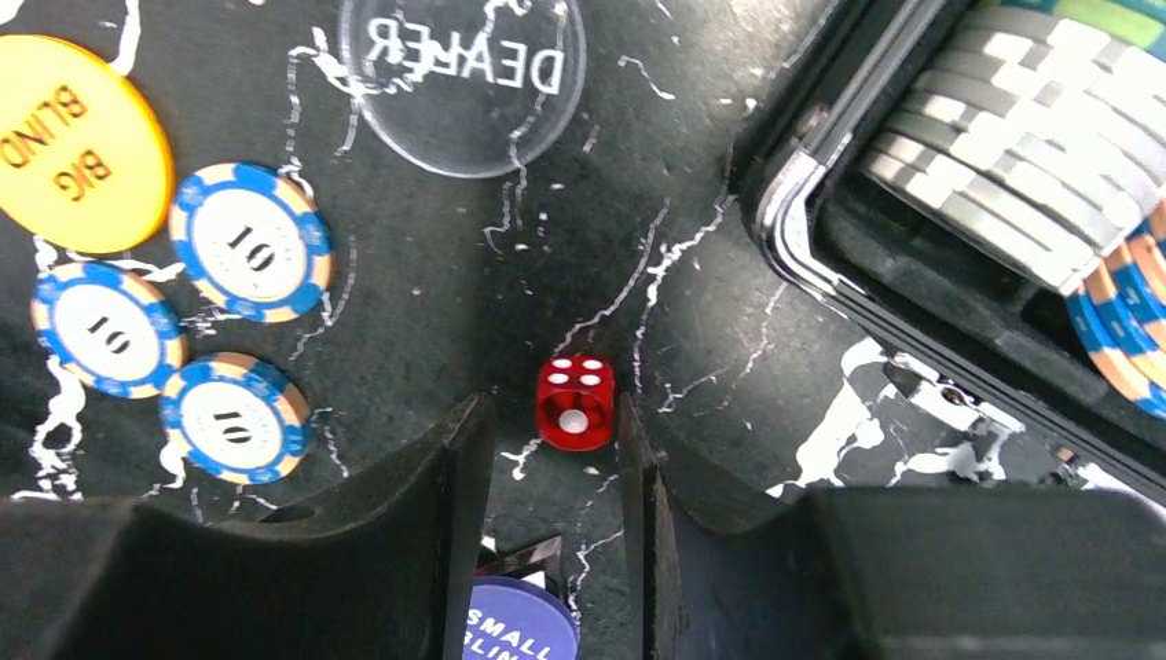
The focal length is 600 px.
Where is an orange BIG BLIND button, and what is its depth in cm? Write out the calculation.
Location: (76, 145)
Edge pixels: (87, 252), (88, 51)
Size in the image = sqrt((88 - 87)**2 + (252 - 51)**2) = 201 px
Physical size ~ 4.8 cm
Depth = focal length * physical size / size in the image = 600 * 4.8 / 201 = 14.3 cm
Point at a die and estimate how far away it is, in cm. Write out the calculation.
Location: (575, 403)
Edge pixels: (575, 355), (575, 451)
Size in the image = 451 - 355 = 96 px
Physical size ~ 2.4 cm
Depth = focal length * physical size / size in the image = 600 * 2.4 / 96 = 15.0 cm
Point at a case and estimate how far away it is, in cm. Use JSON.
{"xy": [825, 193], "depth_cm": 9.8}
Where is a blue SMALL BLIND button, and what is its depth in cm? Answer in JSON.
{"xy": [516, 626], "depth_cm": 18.0}
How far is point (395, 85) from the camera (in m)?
0.127
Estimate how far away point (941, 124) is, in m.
0.088
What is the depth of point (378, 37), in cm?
12.4
